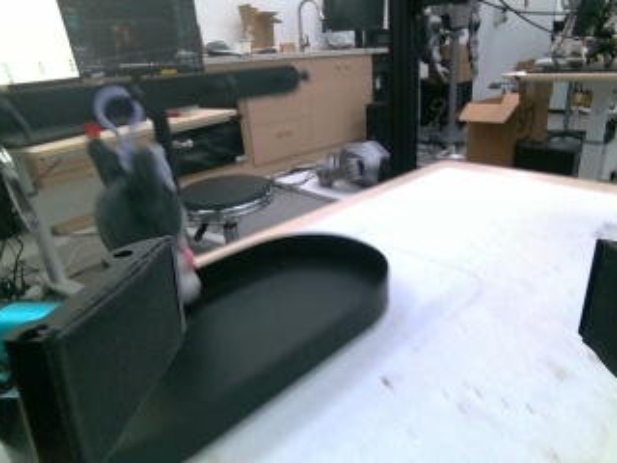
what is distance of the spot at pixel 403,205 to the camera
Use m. About 0.57 m
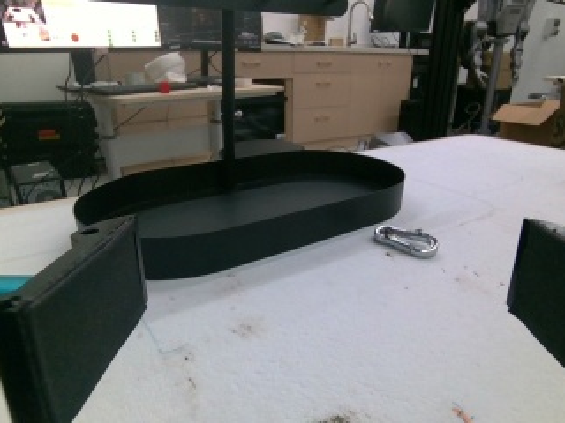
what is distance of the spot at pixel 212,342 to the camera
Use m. About 0.19 m
